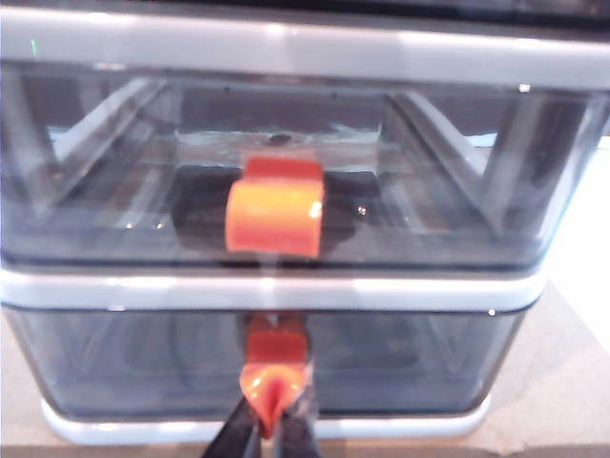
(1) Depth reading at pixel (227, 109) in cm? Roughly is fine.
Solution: 9
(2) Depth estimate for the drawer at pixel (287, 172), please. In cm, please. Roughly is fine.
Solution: 9
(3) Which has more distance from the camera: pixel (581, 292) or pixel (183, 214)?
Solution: pixel (581, 292)
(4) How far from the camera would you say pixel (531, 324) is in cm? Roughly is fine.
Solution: 30
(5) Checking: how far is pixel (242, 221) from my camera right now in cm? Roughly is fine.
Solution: 9
